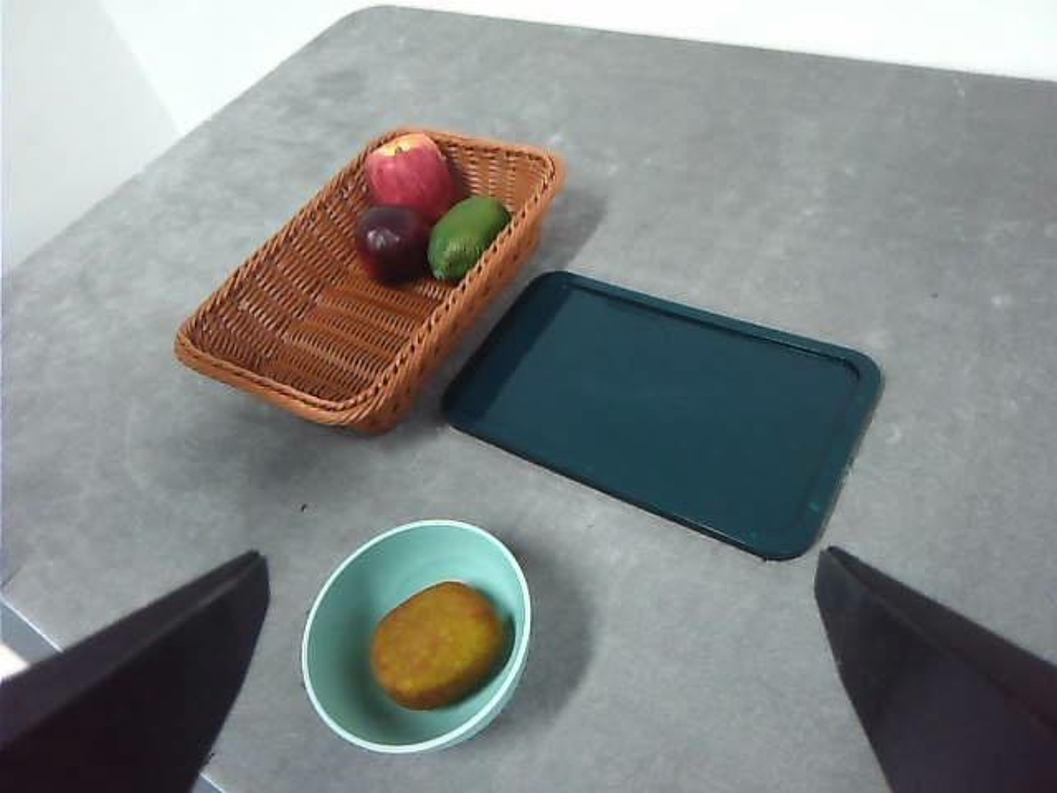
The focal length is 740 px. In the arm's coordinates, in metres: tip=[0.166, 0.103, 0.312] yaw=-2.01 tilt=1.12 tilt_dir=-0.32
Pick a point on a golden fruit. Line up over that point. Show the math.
Golden fruit: at (436, 643)
Where the gripper would land: below the picture
Gap right in the picture ≈ -0.113 m
Gap up in the picture ≈ 0.103 m
Picture right, in the arm's axes = (cos(yaw), sin(yaw)) = (cos(-2.01), sin(-2.01)) = (-0.425, -0.905)
Picture up, in the arm's axes = (-sin(yaw), cos(yaw)) = (0.905, -0.425)
Move = gap right × picture right + gap up × picture up = -0.113 × (-0.425, -0.905) + 0.103 × (0.905, -0.425) = (0.141, 0.058) m
Target = tip + move = (0.166, 0.103) + (0.141, 0.058) = (0.307, 0.161) m
Length of the move = √(0.141² + 0.058²) = 0.152 m
Already lined up (within 0.02 m)? 0.152 ≥ 0.02, so no
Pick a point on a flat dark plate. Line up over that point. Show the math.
Flat dark plate: at (668, 407)
Where the gripper would land: below the picture
Gap right in the picture ≈ 0.021 m
Gap up in the picture ≈ 0.267 m
Picture right, in the arm's axes = (cos(yaw), sin(yaw)) = (cos(-2.01), sin(-2.01)) = (-0.425, -0.905)
Picture up, in the arm's axes = (-sin(yaw), cos(yaw)) = (0.905, -0.425)
Move = gap right × picture right + gap up × picture up = 0.021 × (-0.425, -0.905) + 0.267 × (0.905, -0.425) = (0.233, -0.132) m
Target = tip + move = (0.166, 0.103) + (0.233, -0.132) = (0.399, -0.029) m
Length of the move = √(0.233² + (-0.132)²) = 0.268 m
Already lined up (within 0.02 m)? 0.268 ≥ 0.02, so no
